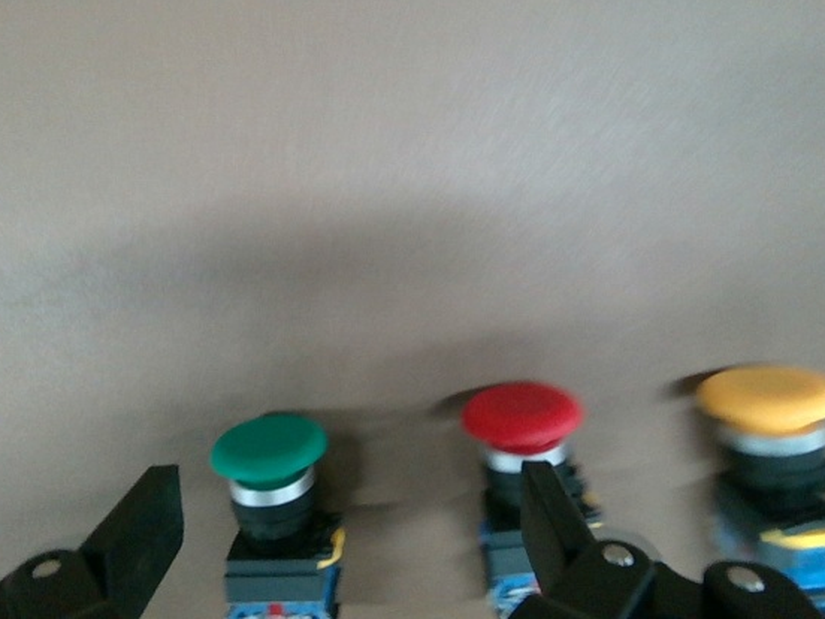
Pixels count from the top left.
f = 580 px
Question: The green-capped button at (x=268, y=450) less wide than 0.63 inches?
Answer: no

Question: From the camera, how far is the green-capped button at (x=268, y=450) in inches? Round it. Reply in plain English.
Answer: The camera is 7 inches from the green-capped button at (x=268, y=450).

